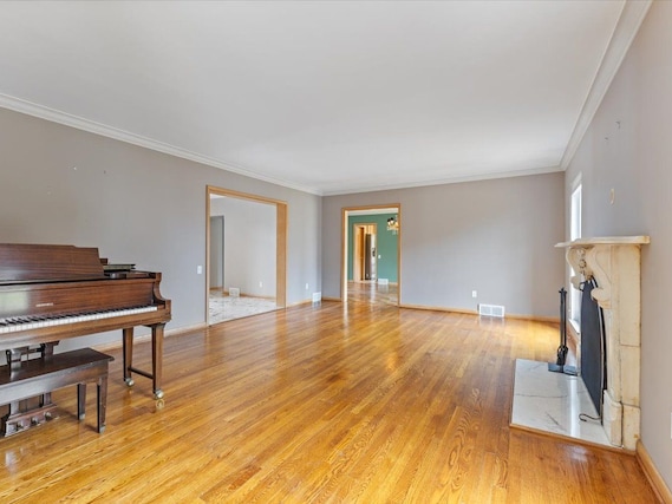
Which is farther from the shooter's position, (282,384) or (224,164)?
(224,164)

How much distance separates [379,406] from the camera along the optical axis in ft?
8.58

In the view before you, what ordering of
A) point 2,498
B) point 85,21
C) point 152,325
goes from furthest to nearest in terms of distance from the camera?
point 152,325 > point 85,21 > point 2,498

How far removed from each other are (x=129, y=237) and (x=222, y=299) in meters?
4.18

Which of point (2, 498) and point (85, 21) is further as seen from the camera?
point (85, 21)

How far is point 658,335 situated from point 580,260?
2.59 feet

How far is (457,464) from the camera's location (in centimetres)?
193

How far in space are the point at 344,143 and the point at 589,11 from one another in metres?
2.72

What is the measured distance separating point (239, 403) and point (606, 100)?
3.83 metres

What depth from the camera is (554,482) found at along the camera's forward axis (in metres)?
1.81

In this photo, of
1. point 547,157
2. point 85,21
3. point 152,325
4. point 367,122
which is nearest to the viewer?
point 85,21

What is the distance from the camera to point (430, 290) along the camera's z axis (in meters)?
6.75

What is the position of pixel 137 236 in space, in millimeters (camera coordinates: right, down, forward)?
(-2532, -197, 4145)

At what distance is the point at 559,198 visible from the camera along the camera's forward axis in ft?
18.8

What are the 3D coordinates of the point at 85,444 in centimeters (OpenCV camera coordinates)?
(-155, 119, 200)

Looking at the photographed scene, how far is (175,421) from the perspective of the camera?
2.30 m

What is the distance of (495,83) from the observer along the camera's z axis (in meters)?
2.86

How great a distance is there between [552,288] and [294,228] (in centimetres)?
485

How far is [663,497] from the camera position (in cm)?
167

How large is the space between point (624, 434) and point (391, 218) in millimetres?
8920

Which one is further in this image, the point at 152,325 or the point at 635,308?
the point at 152,325

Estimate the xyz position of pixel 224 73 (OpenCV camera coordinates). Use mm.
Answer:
(-886, -1416, 2618)

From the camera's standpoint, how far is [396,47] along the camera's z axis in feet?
7.62
